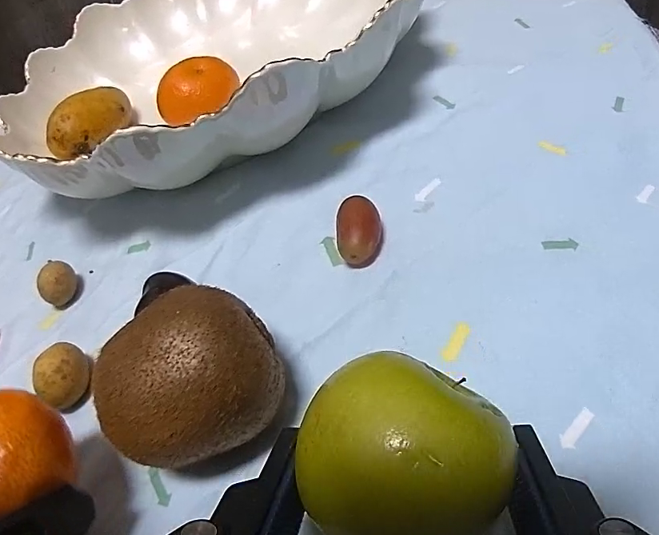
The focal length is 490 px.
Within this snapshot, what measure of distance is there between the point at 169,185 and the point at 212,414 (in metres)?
0.12

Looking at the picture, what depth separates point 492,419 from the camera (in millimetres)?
89

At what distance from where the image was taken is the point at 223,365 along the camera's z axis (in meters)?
0.13

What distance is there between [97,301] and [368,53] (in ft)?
0.54

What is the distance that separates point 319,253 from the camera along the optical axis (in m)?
0.20

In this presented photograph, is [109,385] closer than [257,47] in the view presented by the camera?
Yes

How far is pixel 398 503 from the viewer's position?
0.264 feet

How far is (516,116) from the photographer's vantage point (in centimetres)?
22.6

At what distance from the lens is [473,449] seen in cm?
8.2

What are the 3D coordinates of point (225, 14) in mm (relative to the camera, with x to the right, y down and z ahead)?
(-90, -203, 355)

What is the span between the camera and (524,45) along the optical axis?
0.27 m

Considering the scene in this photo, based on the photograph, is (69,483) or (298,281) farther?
(298,281)

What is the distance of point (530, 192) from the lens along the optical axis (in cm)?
19.1

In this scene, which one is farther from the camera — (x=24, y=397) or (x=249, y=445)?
(x=249, y=445)

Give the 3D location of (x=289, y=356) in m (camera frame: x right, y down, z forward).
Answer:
(-0.015, 0.031, 0.171)

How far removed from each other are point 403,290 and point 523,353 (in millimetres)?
49

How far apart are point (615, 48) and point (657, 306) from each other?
195 millimetres

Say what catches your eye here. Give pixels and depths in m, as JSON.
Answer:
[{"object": "green apple", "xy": [405, 460], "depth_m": 0.082}, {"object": "pale blue cloth", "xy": [599, 238], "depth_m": 0.168}]
